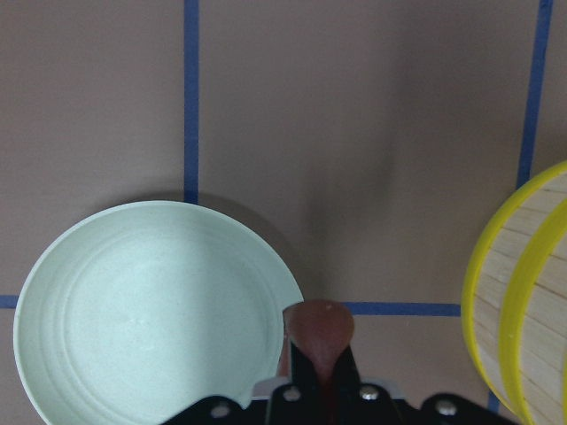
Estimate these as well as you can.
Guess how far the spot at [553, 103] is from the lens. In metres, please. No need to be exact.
Maybe 0.29 metres.
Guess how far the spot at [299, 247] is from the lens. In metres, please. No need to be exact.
Maybe 0.30 metres.
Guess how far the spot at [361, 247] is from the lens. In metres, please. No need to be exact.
Maybe 0.30 metres.
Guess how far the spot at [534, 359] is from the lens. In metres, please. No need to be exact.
Maybe 0.22 metres.
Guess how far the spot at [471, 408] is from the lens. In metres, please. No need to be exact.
Maybe 0.10 metres.
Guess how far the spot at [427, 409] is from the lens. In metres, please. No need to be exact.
Maybe 0.11 metres.
